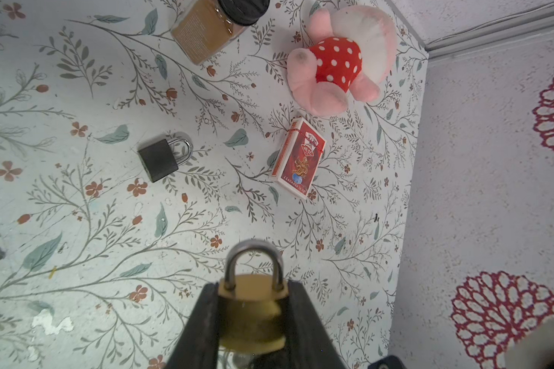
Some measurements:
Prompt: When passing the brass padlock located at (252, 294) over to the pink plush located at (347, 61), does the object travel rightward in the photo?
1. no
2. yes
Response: 2. yes

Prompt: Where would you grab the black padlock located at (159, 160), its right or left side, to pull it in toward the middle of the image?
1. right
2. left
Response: 1. right

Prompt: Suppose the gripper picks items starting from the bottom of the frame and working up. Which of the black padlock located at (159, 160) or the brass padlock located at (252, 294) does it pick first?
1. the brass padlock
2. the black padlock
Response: 1. the brass padlock

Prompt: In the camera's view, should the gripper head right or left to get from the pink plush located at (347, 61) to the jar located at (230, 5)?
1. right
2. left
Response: 2. left

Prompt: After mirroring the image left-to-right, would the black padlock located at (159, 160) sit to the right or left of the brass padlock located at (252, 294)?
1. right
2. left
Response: 1. right

